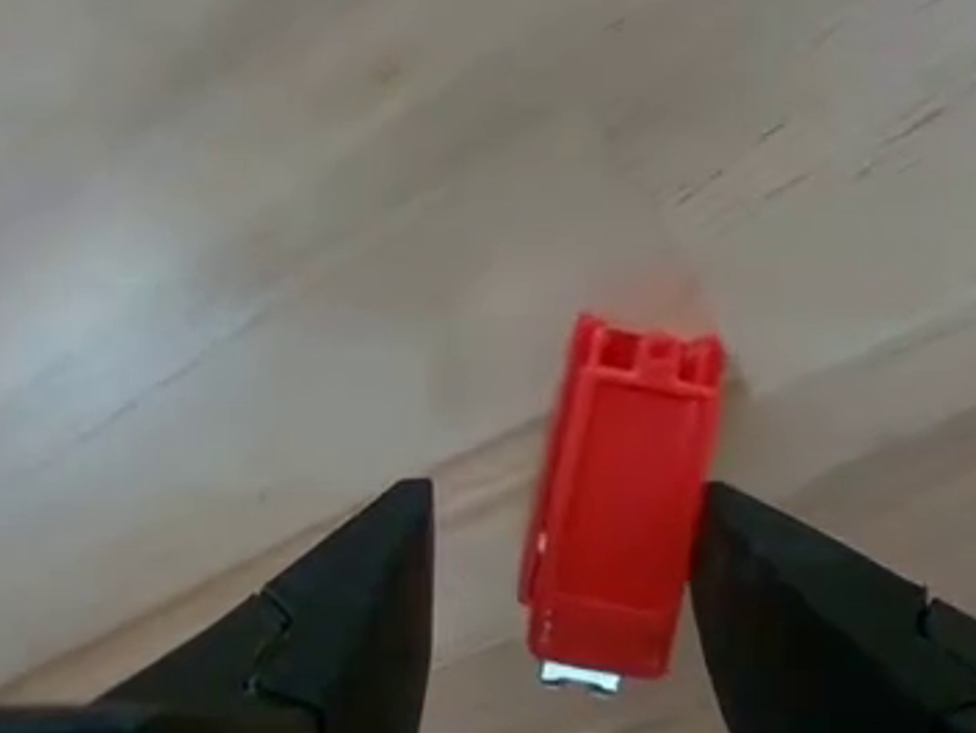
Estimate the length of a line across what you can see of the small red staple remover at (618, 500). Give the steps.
Actual size ≈ 4.3 cm
Edges: (582, 685), (652, 332)
Apparent size = √((652 - 582)² + (685 - 332)²) = 360 px
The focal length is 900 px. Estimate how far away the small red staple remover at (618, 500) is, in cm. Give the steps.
Distance from the camera = focal length × actual size / apparent size = 900 × 4.3 / 360 = 10.8 cm
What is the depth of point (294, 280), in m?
0.11
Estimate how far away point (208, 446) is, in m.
0.13
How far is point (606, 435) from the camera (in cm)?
10.1
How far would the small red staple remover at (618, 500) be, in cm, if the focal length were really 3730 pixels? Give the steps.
Distance from the camera = focal length × actual size / apparent size = 3730 × 4.3 / 360 = 44.6 cm
